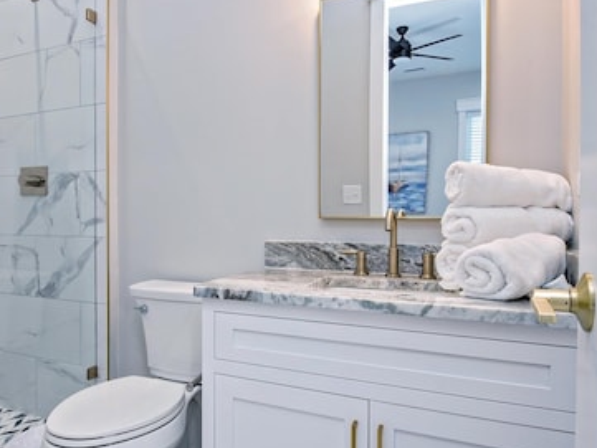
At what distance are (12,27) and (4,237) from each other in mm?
985

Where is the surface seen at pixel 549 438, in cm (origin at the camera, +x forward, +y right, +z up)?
(109, 52, -45)

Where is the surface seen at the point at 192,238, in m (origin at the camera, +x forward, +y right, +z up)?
(1.97, -0.45, -0.06)

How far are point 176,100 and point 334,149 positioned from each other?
2.36 feet

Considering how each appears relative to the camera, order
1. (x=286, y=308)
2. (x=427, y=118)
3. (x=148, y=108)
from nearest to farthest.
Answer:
(x=286, y=308), (x=427, y=118), (x=148, y=108)

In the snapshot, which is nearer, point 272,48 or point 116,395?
point 116,395

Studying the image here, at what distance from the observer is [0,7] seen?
6.88ft

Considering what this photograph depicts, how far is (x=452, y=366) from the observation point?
1.17m

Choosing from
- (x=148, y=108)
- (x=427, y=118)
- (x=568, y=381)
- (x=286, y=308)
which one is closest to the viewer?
(x=568, y=381)

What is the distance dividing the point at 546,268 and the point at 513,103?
2.04 ft

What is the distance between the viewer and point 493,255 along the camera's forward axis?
1.18 metres

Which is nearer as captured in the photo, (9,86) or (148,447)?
(148,447)

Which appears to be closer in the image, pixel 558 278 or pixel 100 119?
pixel 558 278

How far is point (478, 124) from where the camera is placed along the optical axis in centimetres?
162

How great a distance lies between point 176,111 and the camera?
6.53 feet

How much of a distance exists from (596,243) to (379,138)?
1.24 m

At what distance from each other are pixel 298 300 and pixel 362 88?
2.81 feet

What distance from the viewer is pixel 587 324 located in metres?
0.56

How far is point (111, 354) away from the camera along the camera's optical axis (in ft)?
6.87

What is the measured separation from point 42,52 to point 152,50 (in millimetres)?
576

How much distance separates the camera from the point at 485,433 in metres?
1.13

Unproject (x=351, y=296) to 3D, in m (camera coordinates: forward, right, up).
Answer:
(1.25, 0.13, -0.18)

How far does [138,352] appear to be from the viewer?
2.08m
